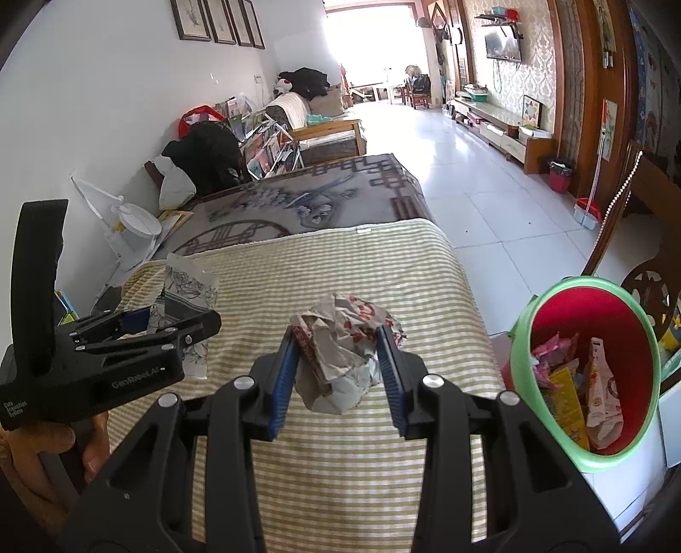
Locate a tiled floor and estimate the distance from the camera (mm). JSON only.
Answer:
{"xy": [490, 192], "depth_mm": 1758}

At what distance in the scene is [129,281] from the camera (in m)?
0.50

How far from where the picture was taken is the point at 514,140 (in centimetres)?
185.7

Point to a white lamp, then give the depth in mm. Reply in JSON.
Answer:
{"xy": [132, 226], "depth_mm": 568}

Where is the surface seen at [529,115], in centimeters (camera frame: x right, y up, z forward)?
(196.5, 157.4, 181.9)

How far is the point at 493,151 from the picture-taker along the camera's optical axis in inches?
90.37

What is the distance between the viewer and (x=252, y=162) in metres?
1.27

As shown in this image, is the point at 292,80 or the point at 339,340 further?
the point at 292,80

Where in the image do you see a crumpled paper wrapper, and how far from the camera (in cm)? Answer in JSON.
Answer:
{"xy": [341, 340], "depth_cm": 11.4}

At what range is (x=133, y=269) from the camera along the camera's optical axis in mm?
588

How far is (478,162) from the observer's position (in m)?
2.15

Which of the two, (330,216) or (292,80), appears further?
(292,80)

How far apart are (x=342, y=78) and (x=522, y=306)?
3554 millimetres

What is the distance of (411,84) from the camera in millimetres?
3769

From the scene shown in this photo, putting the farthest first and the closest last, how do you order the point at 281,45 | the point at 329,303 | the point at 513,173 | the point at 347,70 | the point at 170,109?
the point at 347,70, the point at 281,45, the point at 513,173, the point at 170,109, the point at 329,303

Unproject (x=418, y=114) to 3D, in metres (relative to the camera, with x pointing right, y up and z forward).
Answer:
(1.332, 2.568, 3.729)

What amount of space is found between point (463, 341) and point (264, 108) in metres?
1.96

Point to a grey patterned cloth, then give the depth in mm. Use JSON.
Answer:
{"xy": [307, 200], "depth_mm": 604}

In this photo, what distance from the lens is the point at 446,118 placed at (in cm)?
340.1

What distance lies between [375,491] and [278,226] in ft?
1.65

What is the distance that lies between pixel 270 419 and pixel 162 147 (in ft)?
4.08

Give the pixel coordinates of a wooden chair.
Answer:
(650,186)
